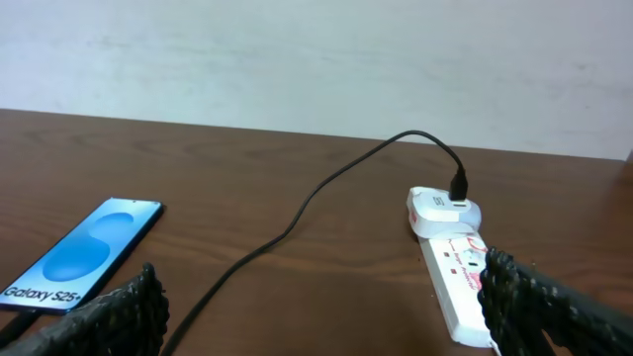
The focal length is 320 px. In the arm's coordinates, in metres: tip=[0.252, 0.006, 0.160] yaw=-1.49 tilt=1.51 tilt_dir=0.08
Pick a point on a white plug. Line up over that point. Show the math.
White plug: at (442, 210)
Where the gripper would land: below the image
Gap right in the image: about 0.138 m
Gap up in the image: about 0.209 m
Image right, in the arm's axes = (cos(yaw), sin(yaw)) = (cos(-1.49), sin(-1.49)) = (0.081, -0.997)
Image up, in the arm's axes = (-sin(yaw), cos(yaw)) = (0.997, 0.081)
Move = gap right * image right + gap up * image up = 0.138 * (0.081, -0.997) + 0.209 * (0.997, 0.081) = (0.220, -0.121) m
Goal = tip + move = (0.252, 0.006) + (0.220, -0.121) = (0.472, -0.115) m
Distance to move = sqrt(0.220^2 + (-0.121)^2) = 0.251 m
Already lined up (within 0.02 m)? 0.251 >= 0.02, so no
